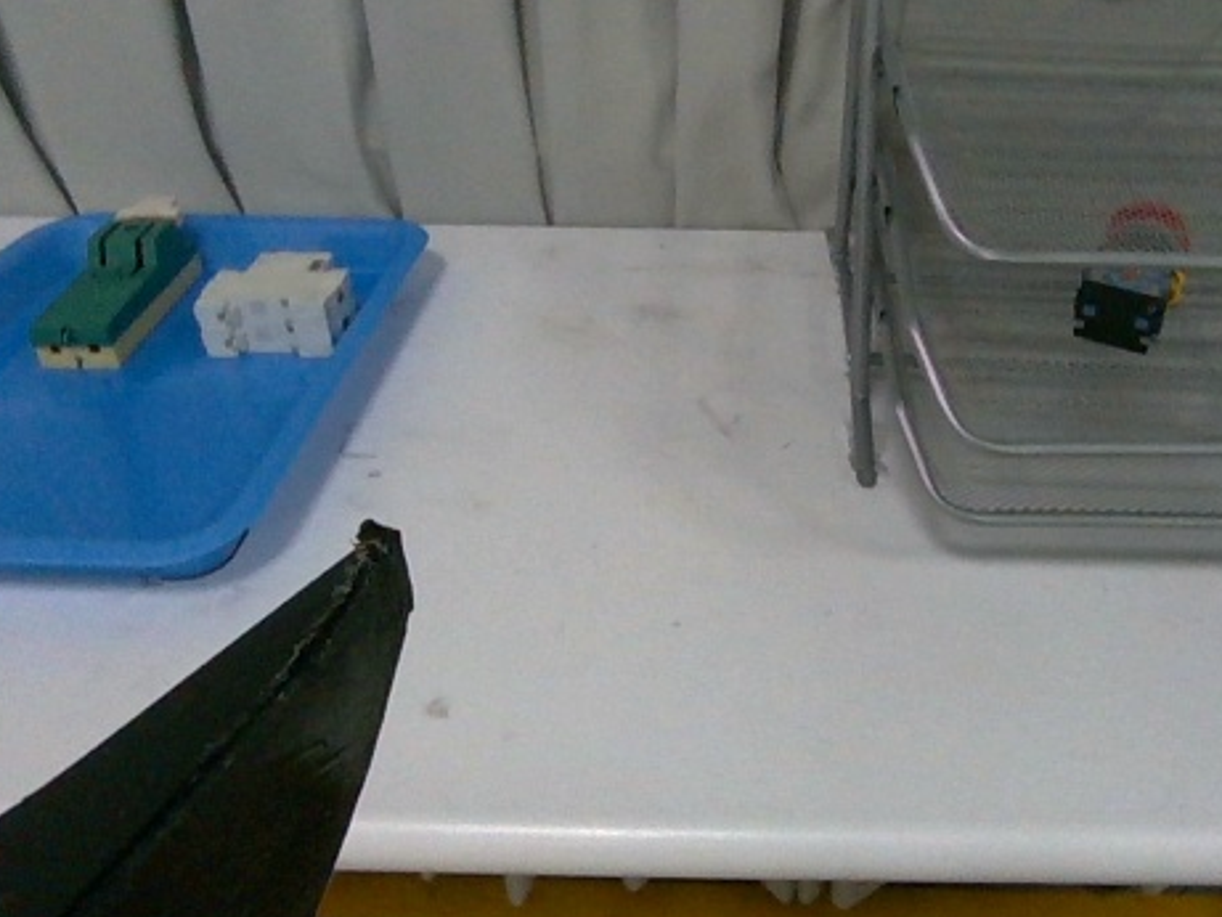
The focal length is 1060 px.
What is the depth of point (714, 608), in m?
0.44
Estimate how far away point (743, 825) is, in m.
0.36
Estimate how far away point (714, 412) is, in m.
0.56
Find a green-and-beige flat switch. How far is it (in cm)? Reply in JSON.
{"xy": [115, 284], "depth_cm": 61.3}
